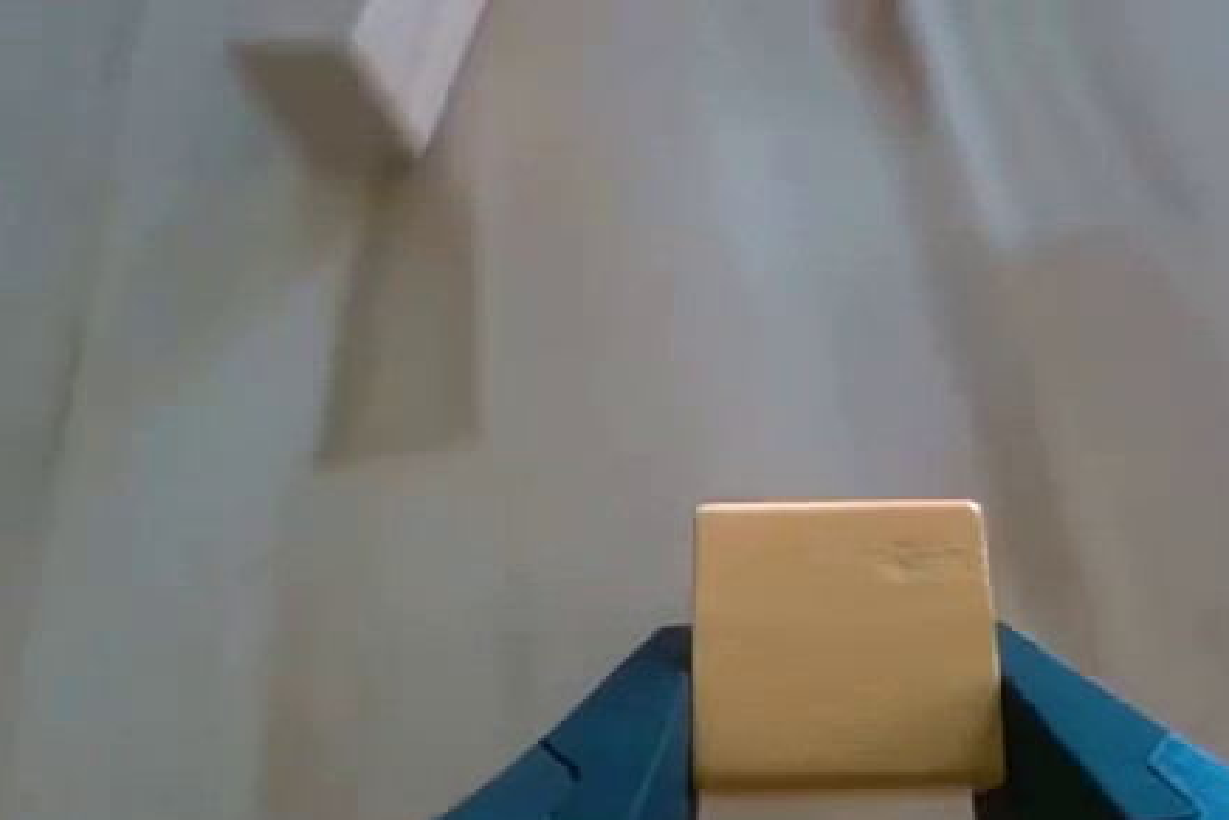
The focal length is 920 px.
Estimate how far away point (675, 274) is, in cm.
17.1
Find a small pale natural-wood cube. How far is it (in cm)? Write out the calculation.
Position in the image: (847, 672)
Edge pixels: (694, 646), (993, 646)
Size in pixels = 993 − 694 = 299 px
Physical size ≈ 2.9 cm
Distance from the camera = focal length × physical size ÷ size in pixels = 920 × 2.9 ÷ 299 = 8.9 cm
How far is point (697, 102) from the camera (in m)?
0.188
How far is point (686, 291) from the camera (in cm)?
16.9
